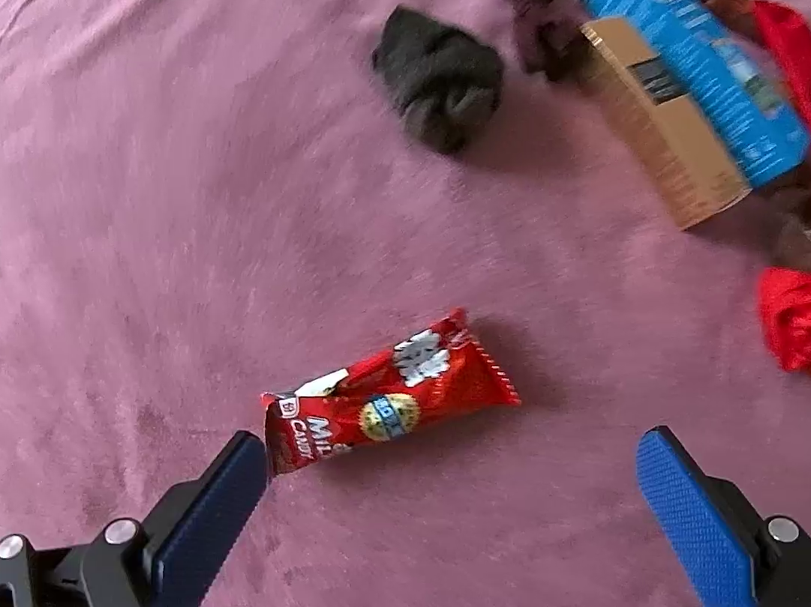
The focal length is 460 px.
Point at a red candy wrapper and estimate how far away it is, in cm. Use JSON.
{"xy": [435, 375], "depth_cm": 18.1}
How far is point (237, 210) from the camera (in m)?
0.195
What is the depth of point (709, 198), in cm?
20.1
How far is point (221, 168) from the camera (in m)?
0.196
